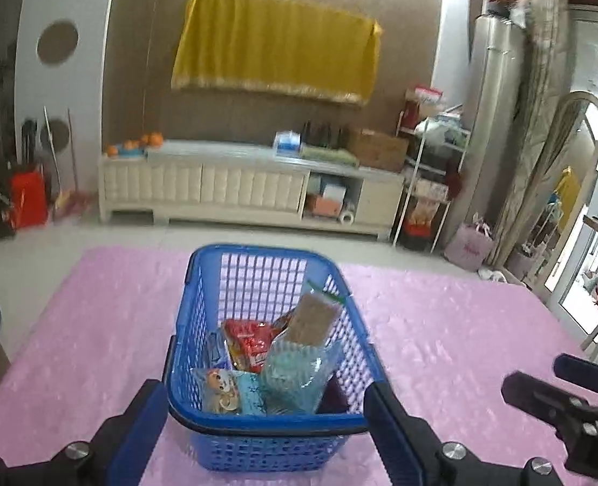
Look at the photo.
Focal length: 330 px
Prompt: What depth does the camera see the spot at pixel 449,51 at (m)? A rough figure will do.
Response: 1.8

Prompt: What depth does the camera see the spot at pixel 18,144 at (m)? A rough figure will do.
Response: 1.5

Prompt: What depth does the camera see the spot at pixel 195,88 at (m)? A rough figure will do.
Response: 1.7

Prompt: What depth does the camera see the spot at pixel 418,71 at (m)? A rough figure will do.
Response: 1.9

Prompt: What depth does the camera see the spot at pixel 138,376 at (m)? A rough figure will do.
Response: 0.3

Prompt: What depth does the camera see the spot at pixel 154,348 at (m)? A rough figure will do.
Response: 0.4

